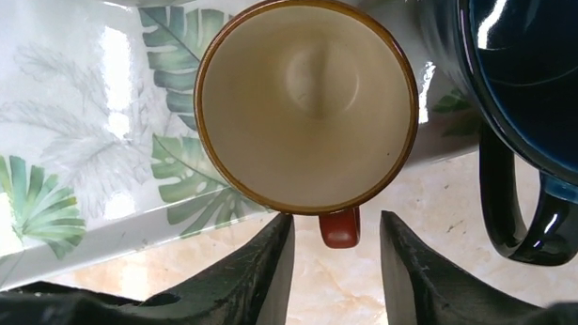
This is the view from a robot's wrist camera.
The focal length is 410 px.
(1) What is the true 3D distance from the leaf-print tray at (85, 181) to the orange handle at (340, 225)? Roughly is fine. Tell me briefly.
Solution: roughly 133 millimeters
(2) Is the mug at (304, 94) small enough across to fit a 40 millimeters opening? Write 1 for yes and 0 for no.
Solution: 0
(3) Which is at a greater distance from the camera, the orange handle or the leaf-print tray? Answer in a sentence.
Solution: It's the leaf-print tray.
